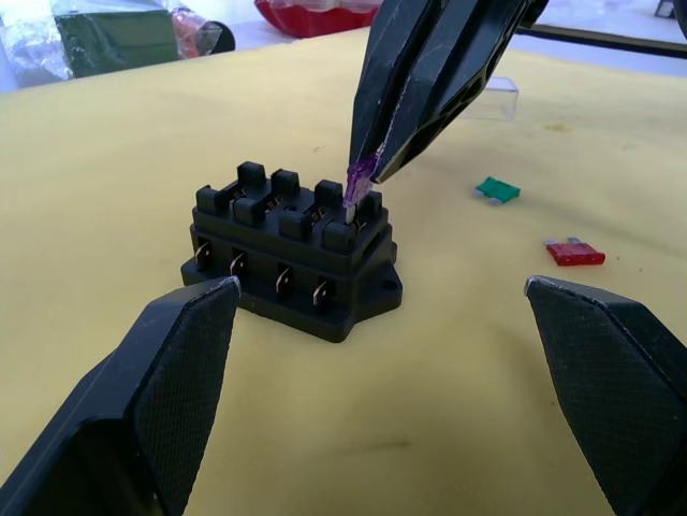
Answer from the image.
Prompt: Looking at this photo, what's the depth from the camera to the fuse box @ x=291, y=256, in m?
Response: It's about 0.139 metres away.

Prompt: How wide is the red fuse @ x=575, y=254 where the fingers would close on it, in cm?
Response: My estimate is 2.0 centimetres.

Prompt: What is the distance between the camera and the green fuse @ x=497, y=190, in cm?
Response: It's roughly 21.5 centimetres from the lens.

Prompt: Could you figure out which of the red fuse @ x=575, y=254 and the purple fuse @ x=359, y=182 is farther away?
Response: That would be the red fuse.

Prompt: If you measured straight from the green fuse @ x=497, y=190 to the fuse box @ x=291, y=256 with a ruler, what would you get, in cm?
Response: That's roughly 12.7 centimetres.

